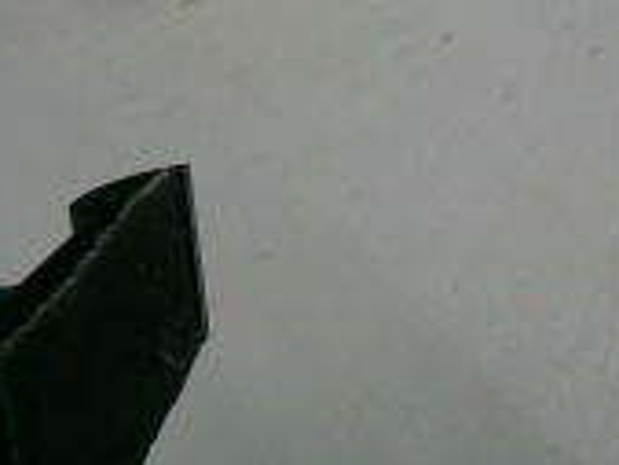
Query: Let me know the depth of the spot at column 474, row 316.
Result: 6.7 inches
Query: Give me the depth of the spot at column 408, row 151.
Result: 8.0 inches
Query: Find the distance between the spot at column 448, row 122 and the camera.
Result: 8.2 inches
